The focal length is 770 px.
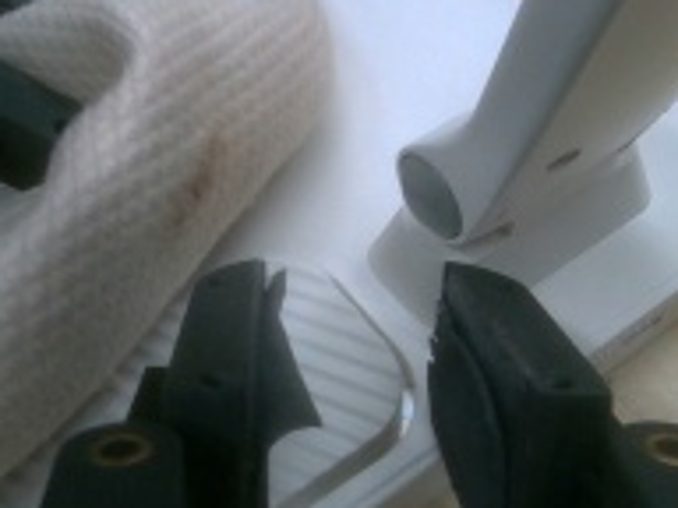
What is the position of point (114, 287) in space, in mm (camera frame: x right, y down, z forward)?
(-33, 5, 111)

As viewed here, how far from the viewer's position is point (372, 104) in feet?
0.50

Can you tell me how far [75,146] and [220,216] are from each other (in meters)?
0.03

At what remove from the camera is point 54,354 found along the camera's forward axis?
0.11 metres

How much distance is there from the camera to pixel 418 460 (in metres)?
0.11

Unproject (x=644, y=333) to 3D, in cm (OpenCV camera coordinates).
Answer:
(5.0, 1.3, 13.0)

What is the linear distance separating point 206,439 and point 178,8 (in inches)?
2.94

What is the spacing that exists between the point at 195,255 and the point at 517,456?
0.06 m

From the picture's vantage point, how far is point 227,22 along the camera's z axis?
0.12m

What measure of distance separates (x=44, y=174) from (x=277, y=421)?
0.06 meters

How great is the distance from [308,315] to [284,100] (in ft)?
0.13

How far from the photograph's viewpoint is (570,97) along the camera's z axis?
0.07m

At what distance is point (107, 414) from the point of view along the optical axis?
0.10 metres

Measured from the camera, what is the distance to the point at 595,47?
68 mm

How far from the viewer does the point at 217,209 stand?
12.4cm

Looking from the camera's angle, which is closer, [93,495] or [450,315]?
[93,495]

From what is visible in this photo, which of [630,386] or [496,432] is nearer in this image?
[496,432]

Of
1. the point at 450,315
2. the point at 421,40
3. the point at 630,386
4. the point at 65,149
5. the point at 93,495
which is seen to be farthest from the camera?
the point at 421,40

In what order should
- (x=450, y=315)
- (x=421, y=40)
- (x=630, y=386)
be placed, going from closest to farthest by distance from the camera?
(x=450, y=315) < (x=630, y=386) < (x=421, y=40)

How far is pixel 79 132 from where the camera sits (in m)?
0.11

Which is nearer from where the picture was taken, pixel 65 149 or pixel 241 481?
pixel 241 481

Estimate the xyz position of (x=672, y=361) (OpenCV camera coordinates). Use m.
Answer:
(0.057, 0.019, 0.135)

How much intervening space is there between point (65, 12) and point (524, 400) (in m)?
0.09
